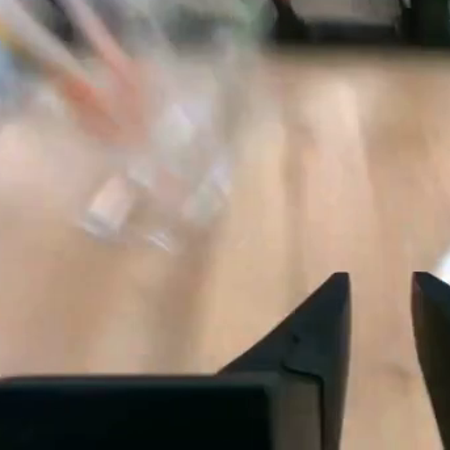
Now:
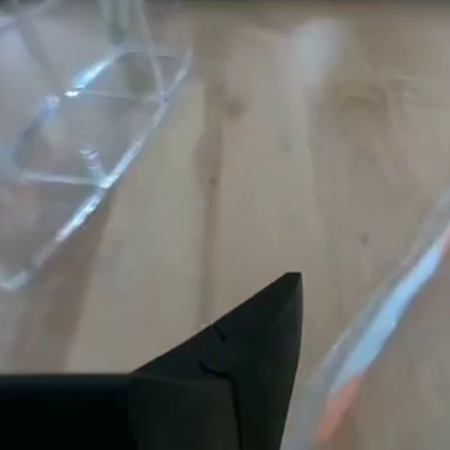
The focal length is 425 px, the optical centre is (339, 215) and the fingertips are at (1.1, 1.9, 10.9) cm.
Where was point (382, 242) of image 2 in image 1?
[424, 240]
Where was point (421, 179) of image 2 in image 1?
out of view
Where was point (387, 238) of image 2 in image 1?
[428, 237]
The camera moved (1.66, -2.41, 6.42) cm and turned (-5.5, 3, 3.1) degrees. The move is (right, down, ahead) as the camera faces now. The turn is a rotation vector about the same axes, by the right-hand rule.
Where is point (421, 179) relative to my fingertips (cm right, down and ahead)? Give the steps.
Same point in image 1: out of view, so can't triangulate
Depth by eye ~ 19.3 cm
Right of the camera = (x - centre x) * depth / focal length = (421 - 339) * 19.3 / 425 = 3.7 cm
Down from the camera = (y - centre y) * depth / focal length = (179 - 215) * 19.3 / 425 = -1.6 cm
From the fingertips = (right, down, depth) - fingertips = (3.7, -1.6, 19.3) - (1.1, 1.9, 10.9) = (2.6, -3.5, 8.4) cm
Between the fingers? no
